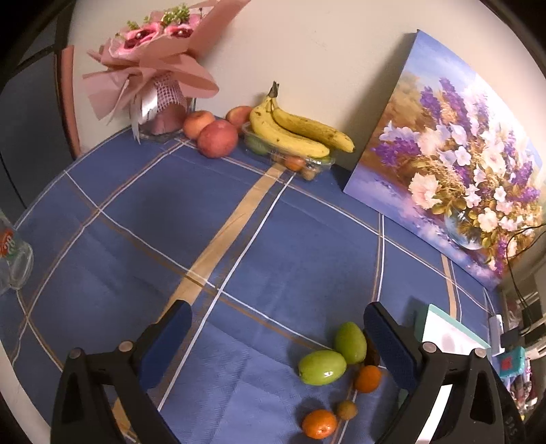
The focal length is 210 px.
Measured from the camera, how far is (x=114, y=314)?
172mm

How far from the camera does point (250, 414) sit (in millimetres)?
156

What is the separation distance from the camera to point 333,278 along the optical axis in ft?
0.897

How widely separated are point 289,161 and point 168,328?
0.363 m

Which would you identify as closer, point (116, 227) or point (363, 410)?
point (363, 410)

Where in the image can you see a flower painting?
(454,163)

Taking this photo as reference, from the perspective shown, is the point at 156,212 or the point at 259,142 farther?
the point at 259,142

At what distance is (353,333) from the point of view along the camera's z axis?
0.204 metres

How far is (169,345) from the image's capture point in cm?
7.4

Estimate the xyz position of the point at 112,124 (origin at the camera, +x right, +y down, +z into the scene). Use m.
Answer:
(-0.399, -0.283, 0.336)

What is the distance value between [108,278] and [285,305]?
221 millimetres

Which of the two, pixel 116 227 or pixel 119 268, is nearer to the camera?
pixel 119 268

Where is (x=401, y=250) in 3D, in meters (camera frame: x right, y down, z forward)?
(0.236, 0.019, 0.343)

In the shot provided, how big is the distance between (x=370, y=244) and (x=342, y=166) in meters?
0.221

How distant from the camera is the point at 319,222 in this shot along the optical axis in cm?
32.6

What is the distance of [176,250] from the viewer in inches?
9.45

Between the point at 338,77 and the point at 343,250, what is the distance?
333mm

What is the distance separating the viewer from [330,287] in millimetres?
265
